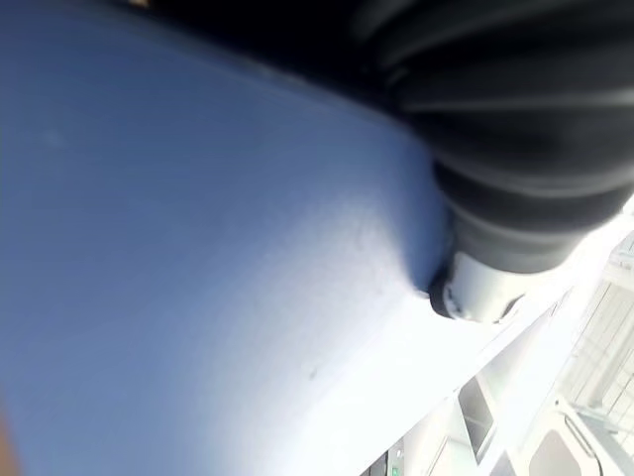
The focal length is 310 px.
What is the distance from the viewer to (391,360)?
10.2 centimetres

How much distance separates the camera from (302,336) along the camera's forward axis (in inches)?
2.83

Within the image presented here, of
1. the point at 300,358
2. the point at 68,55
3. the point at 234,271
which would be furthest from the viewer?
the point at 300,358

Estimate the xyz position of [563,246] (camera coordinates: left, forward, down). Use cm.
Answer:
(-5.2, 6.8, -0.2)

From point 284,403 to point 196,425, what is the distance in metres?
0.022

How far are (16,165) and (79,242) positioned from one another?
0.034 ft

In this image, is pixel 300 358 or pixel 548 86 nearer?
pixel 548 86

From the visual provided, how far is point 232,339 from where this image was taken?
0.061 meters

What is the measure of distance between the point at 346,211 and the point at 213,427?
0.056m

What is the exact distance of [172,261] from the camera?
47 millimetres

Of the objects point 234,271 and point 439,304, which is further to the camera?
point 439,304

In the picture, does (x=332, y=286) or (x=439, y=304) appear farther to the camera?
(x=439, y=304)

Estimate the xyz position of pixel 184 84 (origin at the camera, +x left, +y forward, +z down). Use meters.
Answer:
(0.017, 0.038, -0.021)

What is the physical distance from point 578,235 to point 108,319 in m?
0.086

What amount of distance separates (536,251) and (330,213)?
48 mm

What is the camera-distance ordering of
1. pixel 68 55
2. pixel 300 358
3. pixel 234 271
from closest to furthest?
pixel 68 55, pixel 234 271, pixel 300 358

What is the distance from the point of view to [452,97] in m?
0.053

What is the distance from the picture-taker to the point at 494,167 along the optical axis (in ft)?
0.190

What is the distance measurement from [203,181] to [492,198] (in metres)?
0.055

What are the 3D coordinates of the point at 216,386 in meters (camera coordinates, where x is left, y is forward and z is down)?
(0.022, 0.064, 0.027)

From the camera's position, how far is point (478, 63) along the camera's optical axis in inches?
1.93

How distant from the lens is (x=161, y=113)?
38 mm

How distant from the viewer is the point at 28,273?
38 mm
